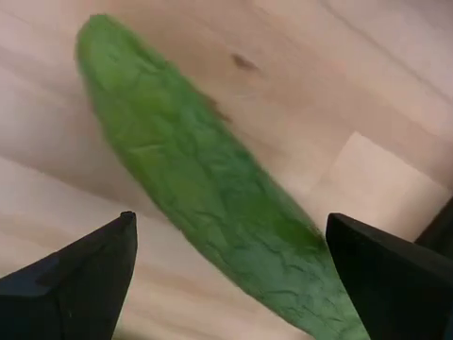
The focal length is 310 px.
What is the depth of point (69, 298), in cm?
6.3
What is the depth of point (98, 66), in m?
0.078
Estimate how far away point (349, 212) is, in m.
0.149
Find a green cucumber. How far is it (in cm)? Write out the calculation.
Position in the image: (202, 208)
Endpoints: (175, 226), (253, 159)
Size in the image = sqrt((253 - 175)^2 + (226 - 159)^2) = 103 px
Physical size: about 3.3 cm
Distance = focal length * physical size / size in the image = 310 * 3.3 / 103 = 9.9 cm
